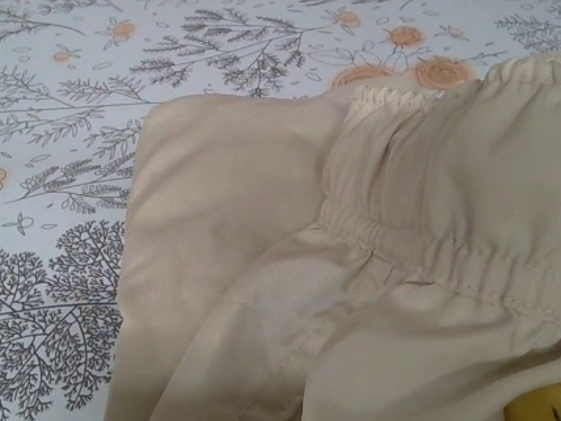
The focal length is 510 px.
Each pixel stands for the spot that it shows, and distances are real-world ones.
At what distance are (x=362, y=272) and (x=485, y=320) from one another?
30 mm

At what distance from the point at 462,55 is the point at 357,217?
0.199 meters

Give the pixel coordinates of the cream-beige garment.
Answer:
(361,307)

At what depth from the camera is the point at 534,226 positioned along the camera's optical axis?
10.2 centimetres

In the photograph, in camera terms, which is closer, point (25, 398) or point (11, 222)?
point (25, 398)

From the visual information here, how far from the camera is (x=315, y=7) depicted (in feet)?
1.066

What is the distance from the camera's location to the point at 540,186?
104 mm

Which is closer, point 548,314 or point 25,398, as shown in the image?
point 548,314

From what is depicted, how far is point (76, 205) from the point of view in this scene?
219 mm

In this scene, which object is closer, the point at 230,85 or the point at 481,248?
the point at 481,248

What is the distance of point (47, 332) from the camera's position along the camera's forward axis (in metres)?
0.181

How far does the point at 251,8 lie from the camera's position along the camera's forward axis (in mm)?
324

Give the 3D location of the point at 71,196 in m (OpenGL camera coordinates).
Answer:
(-0.094, 0.006, -0.222)

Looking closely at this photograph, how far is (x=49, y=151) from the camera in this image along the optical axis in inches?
9.44

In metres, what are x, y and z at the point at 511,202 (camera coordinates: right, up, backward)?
(0.046, 0.002, -0.105)

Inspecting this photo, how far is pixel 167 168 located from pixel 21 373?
3.52 inches

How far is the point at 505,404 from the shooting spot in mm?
92
